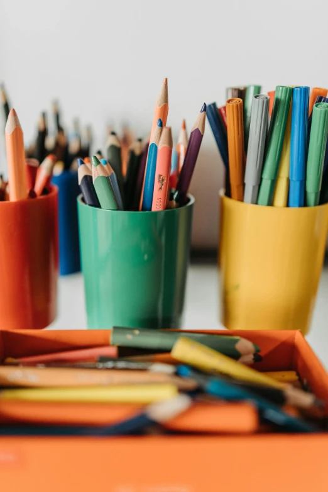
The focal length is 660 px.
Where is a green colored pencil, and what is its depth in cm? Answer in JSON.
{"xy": [172, 336], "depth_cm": 37.8}
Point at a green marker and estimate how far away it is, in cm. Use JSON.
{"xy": [274, 145], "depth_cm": 42.3}
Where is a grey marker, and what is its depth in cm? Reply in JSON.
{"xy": [256, 147], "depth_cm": 42.2}
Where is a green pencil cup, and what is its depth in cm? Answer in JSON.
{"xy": [135, 265], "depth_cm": 43.1}
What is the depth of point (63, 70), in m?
0.57
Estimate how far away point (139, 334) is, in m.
0.38
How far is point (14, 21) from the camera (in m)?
0.56
